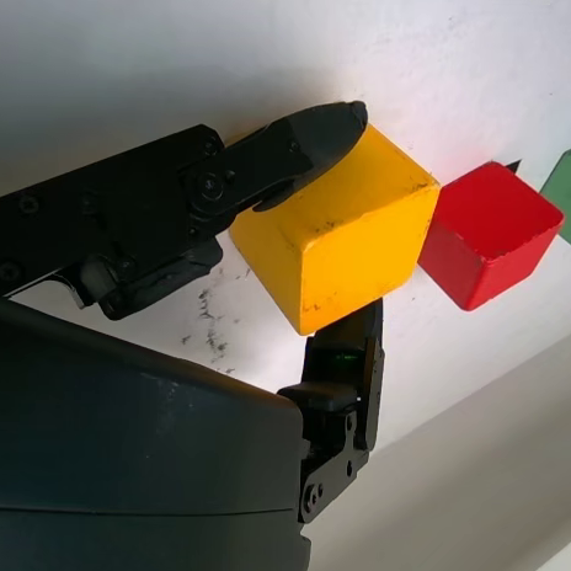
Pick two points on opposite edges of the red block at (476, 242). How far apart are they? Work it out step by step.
Real size ≈ 6.2 cm
Endpoints: (441, 287), (524, 183)
Size in the image = √((524 - 441)² + (287 - 183)²) = 133 px
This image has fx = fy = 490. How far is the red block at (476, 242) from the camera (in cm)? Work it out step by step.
Depth = focal length × real size / size in the image = 490 × 6.2 / 133 = 22.8 cm
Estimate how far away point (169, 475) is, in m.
0.069
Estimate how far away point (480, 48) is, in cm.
17.5
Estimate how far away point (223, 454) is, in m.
0.077
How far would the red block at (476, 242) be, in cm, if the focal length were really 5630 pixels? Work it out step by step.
Depth = focal length × real size / size in the image = 5630 × 6.2 / 133 = 262.5 cm
